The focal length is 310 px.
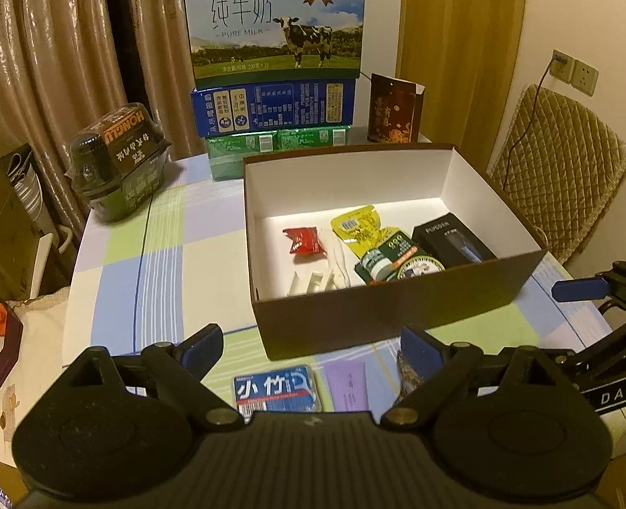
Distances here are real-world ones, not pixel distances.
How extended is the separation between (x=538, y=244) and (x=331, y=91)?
0.39 m

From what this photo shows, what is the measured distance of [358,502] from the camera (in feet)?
0.12

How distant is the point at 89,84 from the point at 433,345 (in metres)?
1.55

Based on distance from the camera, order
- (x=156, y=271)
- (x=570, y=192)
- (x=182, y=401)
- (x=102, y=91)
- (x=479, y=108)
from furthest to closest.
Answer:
1. (x=102, y=91)
2. (x=479, y=108)
3. (x=570, y=192)
4. (x=156, y=271)
5. (x=182, y=401)

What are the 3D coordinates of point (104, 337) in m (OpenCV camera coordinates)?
(-0.282, 0.113, 0.337)

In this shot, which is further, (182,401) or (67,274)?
(67,274)

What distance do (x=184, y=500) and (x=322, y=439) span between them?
30mm

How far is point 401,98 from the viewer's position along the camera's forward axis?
0.55 m

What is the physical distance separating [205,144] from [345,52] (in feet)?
0.96

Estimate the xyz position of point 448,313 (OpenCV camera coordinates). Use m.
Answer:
(0.160, 0.070, 0.336)

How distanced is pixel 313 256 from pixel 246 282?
10.1cm

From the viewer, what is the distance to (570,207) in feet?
2.17

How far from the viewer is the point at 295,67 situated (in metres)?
0.42

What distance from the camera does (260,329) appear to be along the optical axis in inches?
10.84

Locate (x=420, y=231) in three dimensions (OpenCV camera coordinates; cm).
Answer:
(15.0, -3.2, 40.9)

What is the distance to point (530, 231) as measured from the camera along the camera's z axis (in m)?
0.31

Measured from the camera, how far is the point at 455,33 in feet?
1.98

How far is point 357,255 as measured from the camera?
0.43m

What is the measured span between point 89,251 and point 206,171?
28.8 centimetres

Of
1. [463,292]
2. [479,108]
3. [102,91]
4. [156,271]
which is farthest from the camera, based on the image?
[102,91]

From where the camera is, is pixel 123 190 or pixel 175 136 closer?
pixel 123 190

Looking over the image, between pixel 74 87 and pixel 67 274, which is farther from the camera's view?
pixel 67 274

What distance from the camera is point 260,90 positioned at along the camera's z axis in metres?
0.45
